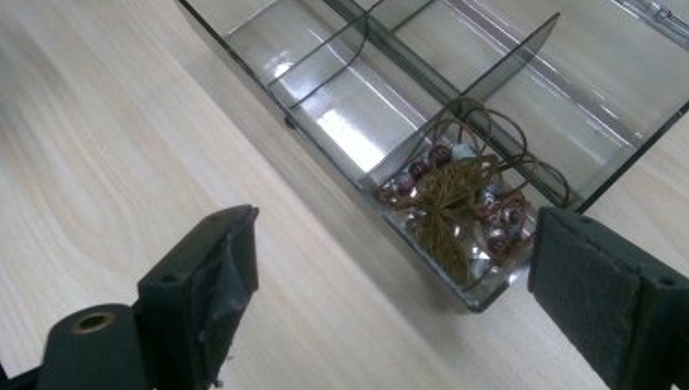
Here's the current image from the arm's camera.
Depth of the surface at [120, 56] from the viewer? Round it.
=> 22 cm.
Depth of the surface at [89, 69] from the viewer? Round it.
=> 22 cm.
Depth of the surface at [148, 170] from the viewer? Round it.
=> 19 cm.
Depth of the surface at [418, 52] from the viewer? Round it.
=> 20 cm.
Depth of the surface at [398, 36] from the viewer? Round it.
=> 20 cm.
